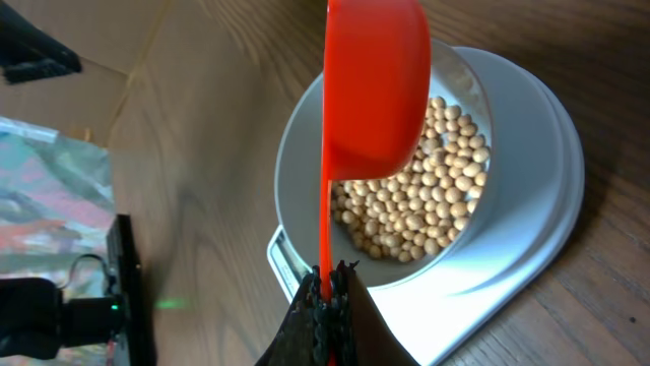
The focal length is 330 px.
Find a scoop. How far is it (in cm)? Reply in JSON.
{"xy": [378, 46], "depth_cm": 8.8}
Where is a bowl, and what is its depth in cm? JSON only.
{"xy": [454, 84], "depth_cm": 16.4}
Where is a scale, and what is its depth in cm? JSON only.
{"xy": [474, 280], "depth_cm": 15.7}
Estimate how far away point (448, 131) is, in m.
0.17
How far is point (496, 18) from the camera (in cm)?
21.5
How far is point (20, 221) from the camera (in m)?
0.91
